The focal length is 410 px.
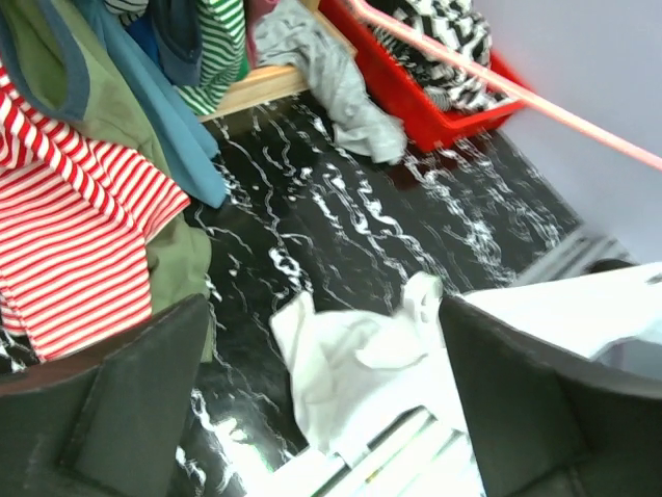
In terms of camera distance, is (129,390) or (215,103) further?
(215,103)

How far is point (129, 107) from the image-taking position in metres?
0.34

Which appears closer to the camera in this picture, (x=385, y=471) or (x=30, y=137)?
(x=30, y=137)

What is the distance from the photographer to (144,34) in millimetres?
373

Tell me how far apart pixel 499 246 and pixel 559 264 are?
123 mm

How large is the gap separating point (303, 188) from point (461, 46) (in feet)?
1.22

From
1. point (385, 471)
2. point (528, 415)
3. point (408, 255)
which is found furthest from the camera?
point (408, 255)

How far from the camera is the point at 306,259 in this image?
494 millimetres

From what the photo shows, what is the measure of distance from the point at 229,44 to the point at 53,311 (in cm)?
28.7

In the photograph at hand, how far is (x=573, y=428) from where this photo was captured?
69 millimetres

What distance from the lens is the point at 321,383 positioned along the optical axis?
41.8 centimetres

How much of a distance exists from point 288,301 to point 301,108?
0.32m

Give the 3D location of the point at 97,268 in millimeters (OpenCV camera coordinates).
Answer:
(-196, 17, 338)

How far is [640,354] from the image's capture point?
61.6 centimetres

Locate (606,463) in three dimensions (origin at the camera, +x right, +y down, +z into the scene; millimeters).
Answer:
(43, 34, 63)

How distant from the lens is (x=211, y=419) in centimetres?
37.0

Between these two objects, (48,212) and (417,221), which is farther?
(417,221)

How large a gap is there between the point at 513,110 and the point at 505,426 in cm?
77.1

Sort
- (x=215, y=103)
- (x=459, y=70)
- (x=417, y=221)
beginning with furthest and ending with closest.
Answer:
(x=459, y=70), (x=417, y=221), (x=215, y=103)

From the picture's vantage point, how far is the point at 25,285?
32.8 cm

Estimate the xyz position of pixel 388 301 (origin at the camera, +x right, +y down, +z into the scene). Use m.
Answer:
(0.071, 0.066, 0.506)

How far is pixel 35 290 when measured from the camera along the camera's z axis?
33.0 cm
